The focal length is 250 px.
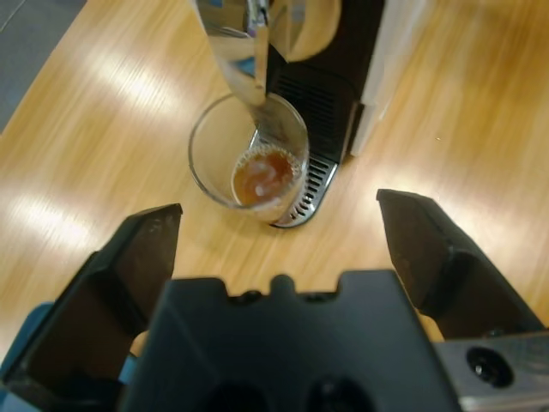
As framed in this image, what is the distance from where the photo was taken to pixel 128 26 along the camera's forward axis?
1.020 feet

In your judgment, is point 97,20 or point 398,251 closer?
point 398,251

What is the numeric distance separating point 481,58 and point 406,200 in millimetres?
261

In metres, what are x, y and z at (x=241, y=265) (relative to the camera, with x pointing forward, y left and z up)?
(0.245, 0.038, -0.041)

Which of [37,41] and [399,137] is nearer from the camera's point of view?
[399,137]

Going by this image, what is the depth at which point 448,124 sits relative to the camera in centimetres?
24.0

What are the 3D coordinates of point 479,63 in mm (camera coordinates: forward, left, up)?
(245, -195, 156)

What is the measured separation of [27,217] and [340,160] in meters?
0.353

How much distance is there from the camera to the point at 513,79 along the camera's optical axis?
0.238 meters

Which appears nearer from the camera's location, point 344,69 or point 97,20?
point 344,69

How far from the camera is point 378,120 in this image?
24.6 centimetres

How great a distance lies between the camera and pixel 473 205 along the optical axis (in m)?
0.225

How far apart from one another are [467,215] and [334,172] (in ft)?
0.404

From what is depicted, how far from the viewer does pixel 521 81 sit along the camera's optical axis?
0.237 meters

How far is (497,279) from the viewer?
0.065 meters

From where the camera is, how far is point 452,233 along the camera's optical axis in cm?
7.7

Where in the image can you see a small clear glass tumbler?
[248, 159]

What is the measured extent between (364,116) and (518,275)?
190 millimetres
